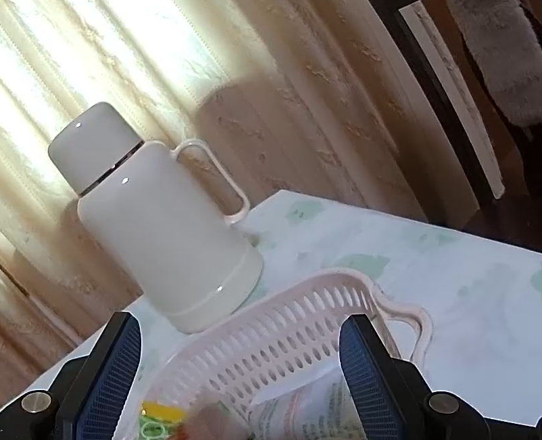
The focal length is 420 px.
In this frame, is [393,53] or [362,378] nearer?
[362,378]

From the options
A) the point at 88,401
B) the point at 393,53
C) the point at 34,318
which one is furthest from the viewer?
the point at 393,53

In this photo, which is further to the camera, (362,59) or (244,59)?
(362,59)

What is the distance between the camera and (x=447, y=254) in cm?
29.5

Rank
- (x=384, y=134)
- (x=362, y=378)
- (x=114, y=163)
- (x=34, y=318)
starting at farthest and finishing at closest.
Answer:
1. (x=384, y=134)
2. (x=34, y=318)
3. (x=114, y=163)
4. (x=362, y=378)

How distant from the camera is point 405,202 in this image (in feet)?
4.07

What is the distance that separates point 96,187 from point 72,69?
61.5 cm

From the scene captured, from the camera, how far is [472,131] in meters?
1.19

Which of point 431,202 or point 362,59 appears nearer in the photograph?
point 362,59

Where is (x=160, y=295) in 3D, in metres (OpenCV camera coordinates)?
(-0.113, 0.078, 0.413)

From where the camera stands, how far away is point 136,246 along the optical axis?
386mm

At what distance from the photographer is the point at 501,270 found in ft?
0.81

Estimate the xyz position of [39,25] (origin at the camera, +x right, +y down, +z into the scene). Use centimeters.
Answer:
(-52.1, -44.5, 76.6)

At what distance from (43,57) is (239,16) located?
474 mm

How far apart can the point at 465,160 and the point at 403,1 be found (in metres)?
0.33

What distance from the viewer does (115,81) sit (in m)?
0.86

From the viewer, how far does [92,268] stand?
2.984ft

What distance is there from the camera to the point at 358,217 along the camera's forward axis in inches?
16.43

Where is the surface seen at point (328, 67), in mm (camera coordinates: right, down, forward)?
(157, -403, 1049)

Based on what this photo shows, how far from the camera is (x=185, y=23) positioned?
3.040 ft

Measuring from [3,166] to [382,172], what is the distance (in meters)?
1.01

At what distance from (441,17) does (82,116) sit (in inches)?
48.76

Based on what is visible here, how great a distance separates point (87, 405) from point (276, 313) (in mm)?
183
